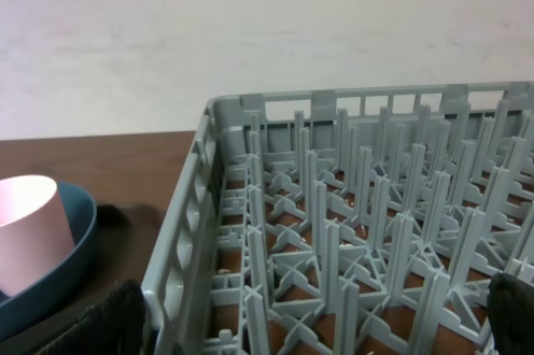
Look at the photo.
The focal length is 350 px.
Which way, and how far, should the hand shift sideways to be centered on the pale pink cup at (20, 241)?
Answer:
For the pale pink cup at (20, 241): 21.3 centimeters left.
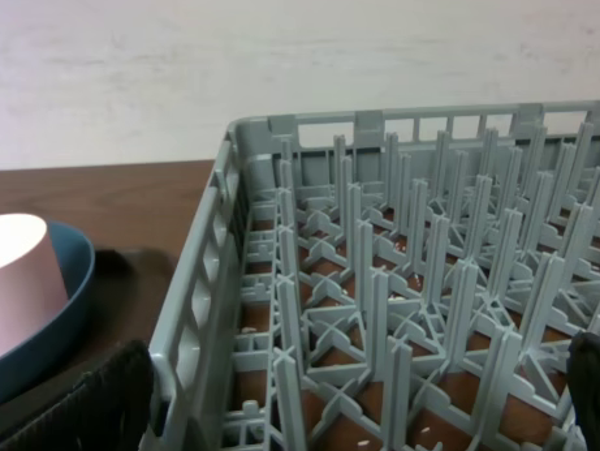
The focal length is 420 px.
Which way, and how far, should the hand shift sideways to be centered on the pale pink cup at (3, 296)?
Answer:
For the pale pink cup at (3, 296): 21.4 centimeters left.
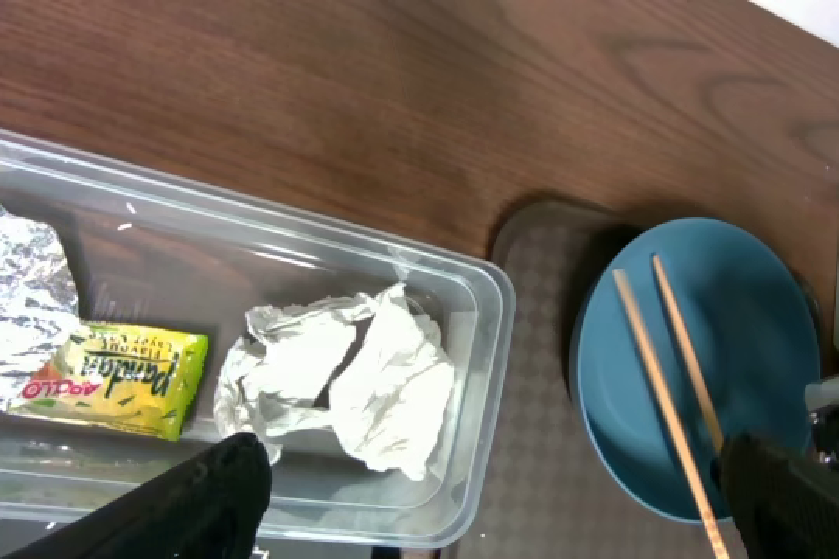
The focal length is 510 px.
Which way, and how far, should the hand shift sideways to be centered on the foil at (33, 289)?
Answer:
For the foil at (33, 289): 22.8 centimeters left.
